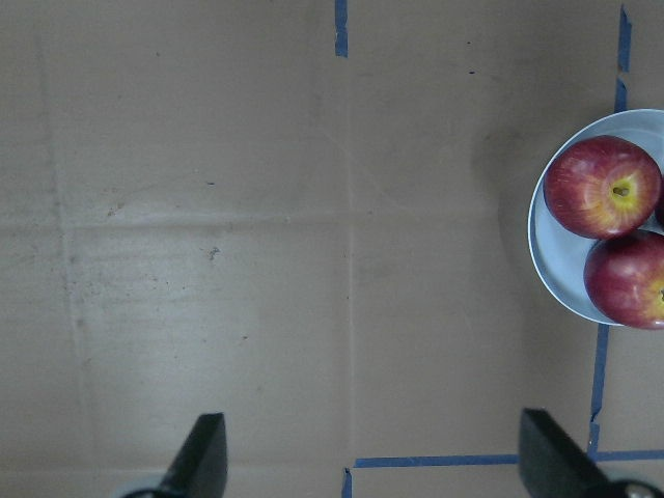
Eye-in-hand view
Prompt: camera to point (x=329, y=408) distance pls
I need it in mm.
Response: 447 mm.

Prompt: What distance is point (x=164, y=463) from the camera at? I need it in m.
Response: 0.455 m.

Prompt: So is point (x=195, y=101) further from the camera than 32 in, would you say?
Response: No.

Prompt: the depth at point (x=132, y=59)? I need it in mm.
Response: 392 mm.

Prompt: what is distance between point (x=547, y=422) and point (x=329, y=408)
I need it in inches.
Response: 13.2 in.

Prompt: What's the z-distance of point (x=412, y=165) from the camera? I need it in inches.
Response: 16.1 in.

